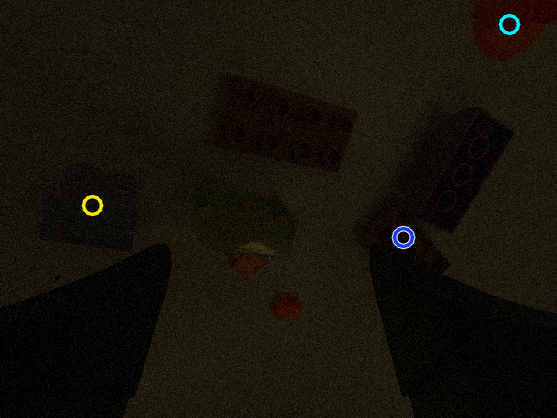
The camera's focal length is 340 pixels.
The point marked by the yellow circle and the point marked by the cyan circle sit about 203 mm from each other.
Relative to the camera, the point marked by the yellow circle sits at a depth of 123 mm.
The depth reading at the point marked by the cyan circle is 162 mm.
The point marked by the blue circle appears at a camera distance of 198 mm.
